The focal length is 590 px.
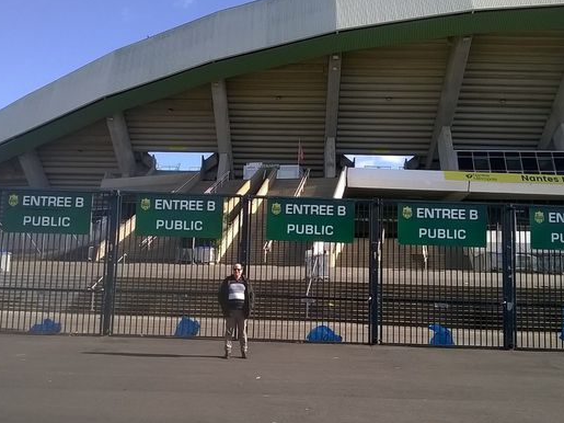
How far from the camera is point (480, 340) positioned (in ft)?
38.6

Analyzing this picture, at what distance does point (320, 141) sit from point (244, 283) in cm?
3358

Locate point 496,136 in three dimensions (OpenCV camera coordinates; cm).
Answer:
(1559, -545, 4302)

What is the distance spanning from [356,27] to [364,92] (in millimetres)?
6082

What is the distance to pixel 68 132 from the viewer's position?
4070 cm

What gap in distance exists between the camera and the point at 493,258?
11670mm

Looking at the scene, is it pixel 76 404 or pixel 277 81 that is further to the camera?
pixel 277 81

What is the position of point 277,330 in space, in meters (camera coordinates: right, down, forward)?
(-0.10, 2.57, 12.67)

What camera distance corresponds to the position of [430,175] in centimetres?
3802

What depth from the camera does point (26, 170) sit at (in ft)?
141

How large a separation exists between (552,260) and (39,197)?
10156 mm

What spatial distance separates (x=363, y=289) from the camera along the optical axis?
12879mm

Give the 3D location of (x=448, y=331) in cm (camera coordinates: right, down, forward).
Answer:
(325, 235, 1154)

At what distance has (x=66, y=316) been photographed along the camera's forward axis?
11.9 meters

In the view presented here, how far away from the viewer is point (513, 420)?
20.4ft

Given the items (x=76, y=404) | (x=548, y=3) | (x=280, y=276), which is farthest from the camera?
(x=548, y=3)

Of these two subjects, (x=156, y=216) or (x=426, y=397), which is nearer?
(x=426, y=397)

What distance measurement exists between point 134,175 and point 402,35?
2204cm

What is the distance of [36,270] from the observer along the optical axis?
11561mm

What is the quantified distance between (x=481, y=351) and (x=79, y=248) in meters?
8.01

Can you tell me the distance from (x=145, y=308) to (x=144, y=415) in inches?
238

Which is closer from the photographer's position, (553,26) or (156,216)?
(156,216)

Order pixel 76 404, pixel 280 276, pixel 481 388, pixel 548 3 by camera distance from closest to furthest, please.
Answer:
pixel 76 404
pixel 481 388
pixel 280 276
pixel 548 3
